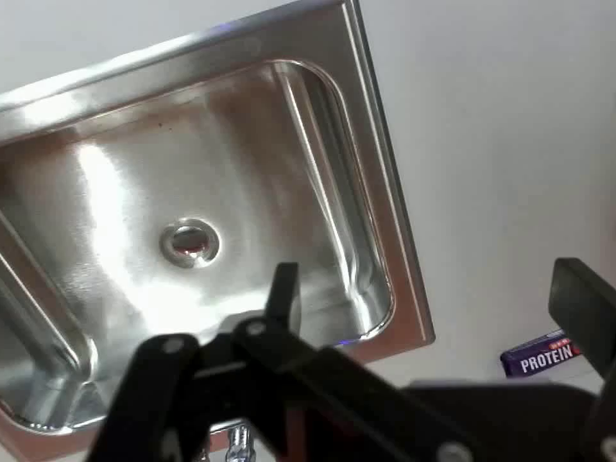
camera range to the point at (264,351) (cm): 10.5
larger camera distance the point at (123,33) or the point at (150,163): point at (150,163)
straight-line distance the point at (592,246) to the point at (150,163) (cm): 47.3
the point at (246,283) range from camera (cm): 58.7
